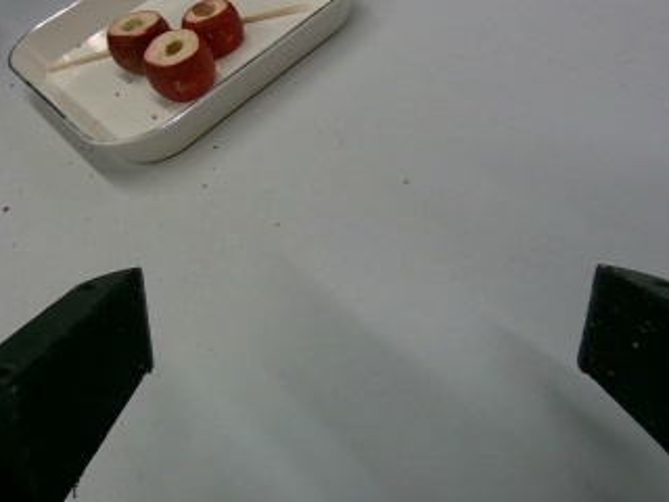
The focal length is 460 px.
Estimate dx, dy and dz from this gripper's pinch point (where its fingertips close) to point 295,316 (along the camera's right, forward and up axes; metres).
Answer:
(-0.017, 0.023, -0.013)

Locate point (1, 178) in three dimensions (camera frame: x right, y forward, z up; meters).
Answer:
(-0.156, 0.206, 0.034)

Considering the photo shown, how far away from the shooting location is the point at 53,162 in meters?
0.205

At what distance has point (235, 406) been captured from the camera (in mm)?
124

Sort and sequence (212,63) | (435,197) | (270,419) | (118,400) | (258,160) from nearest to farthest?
(118,400) < (270,419) < (435,197) < (258,160) < (212,63)

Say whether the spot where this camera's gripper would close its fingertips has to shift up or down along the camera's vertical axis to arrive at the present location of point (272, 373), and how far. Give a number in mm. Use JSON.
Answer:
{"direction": "down", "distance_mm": 28}

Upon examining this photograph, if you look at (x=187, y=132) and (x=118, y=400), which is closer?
(x=118, y=400)

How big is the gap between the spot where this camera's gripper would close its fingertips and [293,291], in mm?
34

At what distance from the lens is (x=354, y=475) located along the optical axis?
0.109 m

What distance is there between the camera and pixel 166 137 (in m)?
0.175

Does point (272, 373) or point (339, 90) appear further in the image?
point (339, 90)

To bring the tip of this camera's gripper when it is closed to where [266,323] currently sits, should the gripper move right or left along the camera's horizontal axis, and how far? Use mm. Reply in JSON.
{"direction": "left", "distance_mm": 26}

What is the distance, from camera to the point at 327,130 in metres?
0.179

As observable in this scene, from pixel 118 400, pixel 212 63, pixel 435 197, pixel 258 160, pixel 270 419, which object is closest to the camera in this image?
pixel 118 400

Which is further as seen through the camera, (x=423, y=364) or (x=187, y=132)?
(x=187, y=132)

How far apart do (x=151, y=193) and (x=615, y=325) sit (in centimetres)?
16.1

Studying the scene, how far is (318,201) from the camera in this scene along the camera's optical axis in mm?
159

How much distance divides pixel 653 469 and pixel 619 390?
0.034 meters

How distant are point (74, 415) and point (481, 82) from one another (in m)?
0.171

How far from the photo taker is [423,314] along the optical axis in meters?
0.128

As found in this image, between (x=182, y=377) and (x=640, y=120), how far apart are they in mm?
167

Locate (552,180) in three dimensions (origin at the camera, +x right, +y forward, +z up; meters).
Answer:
(0.069, 0.145, 0.022)

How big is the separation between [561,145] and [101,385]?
0.149 m

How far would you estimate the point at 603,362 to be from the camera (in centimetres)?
8.4

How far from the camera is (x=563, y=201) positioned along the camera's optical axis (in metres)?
0.140

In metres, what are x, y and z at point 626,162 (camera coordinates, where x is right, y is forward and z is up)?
(0.091, 0.143, 0.028)

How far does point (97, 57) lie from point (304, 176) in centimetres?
16.4
